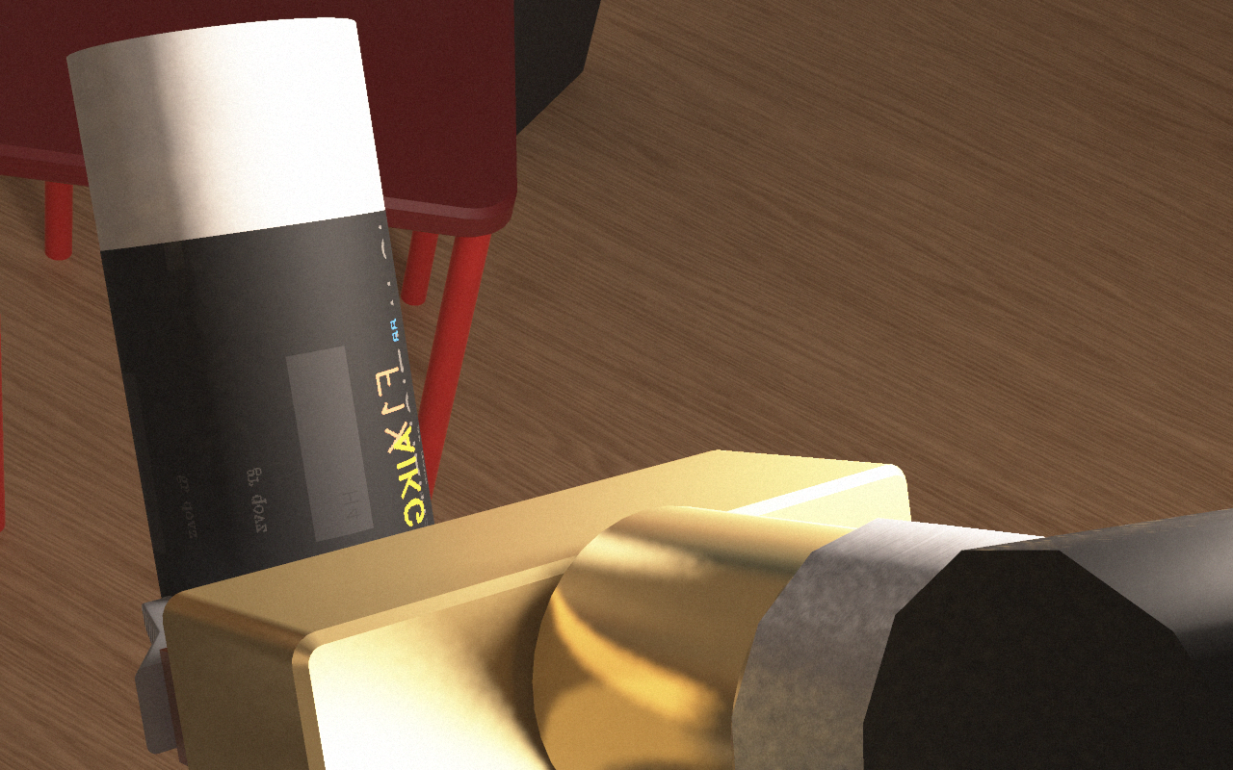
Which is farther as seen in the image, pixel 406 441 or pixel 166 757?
pixel 166 757

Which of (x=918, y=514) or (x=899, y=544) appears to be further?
(x=918, y=514)

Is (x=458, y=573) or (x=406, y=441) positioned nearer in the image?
(x=458, y=573)

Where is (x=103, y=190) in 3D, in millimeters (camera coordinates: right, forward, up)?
(-103, 363, 39)

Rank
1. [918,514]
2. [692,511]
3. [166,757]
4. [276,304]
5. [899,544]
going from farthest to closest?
[918,514], [166,757], [276,304], [692,511], [899,544]

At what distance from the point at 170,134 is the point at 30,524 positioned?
140.2 cm

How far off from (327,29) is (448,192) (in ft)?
3.445

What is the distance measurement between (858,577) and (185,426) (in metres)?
0.181

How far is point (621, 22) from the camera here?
8.107 ft

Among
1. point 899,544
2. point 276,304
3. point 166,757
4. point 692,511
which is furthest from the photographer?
point 166,757

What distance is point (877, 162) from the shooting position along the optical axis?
2.372 m

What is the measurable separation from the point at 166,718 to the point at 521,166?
1925 millimetres

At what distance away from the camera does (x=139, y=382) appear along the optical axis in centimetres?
36.7

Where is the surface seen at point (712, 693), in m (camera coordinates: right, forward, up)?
(0.012, 0.235, -0.040)

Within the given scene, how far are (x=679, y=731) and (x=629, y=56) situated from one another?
2.232m

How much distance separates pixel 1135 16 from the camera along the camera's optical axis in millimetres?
2799

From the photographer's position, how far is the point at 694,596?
0.808 ft

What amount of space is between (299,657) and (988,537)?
3.82 inches

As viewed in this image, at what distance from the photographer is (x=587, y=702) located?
0.845 ft

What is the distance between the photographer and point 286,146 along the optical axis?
35.6 cm

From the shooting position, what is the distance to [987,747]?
17.8 centimetres

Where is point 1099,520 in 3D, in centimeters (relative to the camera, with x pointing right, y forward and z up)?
(53.2, 198.5, -14.9)

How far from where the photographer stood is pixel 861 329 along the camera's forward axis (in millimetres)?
2124
